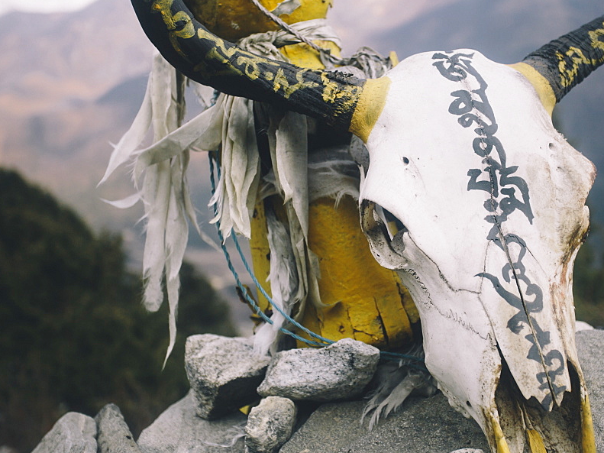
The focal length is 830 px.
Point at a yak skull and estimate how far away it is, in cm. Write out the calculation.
Location: (479, 224)
Endpoints: (442, 53), (488, 435)
Apparent size = sqrt((488 - 442)**2 + (435 - 53)**2) = 385 px
Real size ~ 35.5 cm
Distance = focal length * real size / apparent size = 830 * 35.5 / 385 = 76.5 cm
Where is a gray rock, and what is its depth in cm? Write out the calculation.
Location: (321, 372)
Endpoints: (258, 387), (377, 361)
Apparent size = sqrt((377 - 258)**2 + (387 - 361)**2) = 122 px
Real size ~ 13.1 cm
Distance = focal length * real size / apparent size = 830 * 13.1 / 122 = 89.1 cm
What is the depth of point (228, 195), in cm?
91.7
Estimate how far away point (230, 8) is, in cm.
94.7
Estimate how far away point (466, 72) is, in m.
0.84
